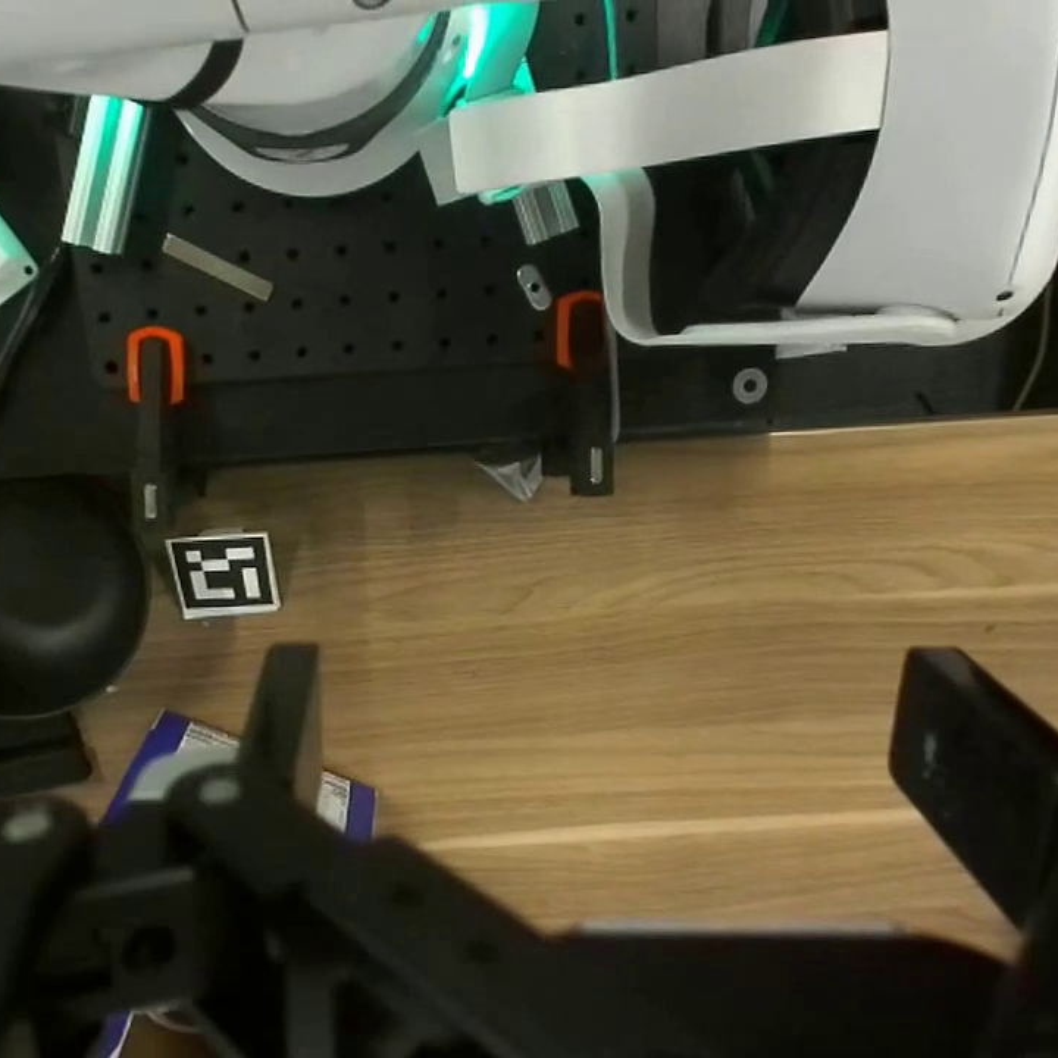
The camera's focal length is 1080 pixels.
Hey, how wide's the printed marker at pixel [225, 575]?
~6.6 cm
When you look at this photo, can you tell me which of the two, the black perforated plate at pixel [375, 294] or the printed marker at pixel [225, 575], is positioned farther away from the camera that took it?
the printed marker
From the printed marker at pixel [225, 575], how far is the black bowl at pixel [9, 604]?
~15.0 cm
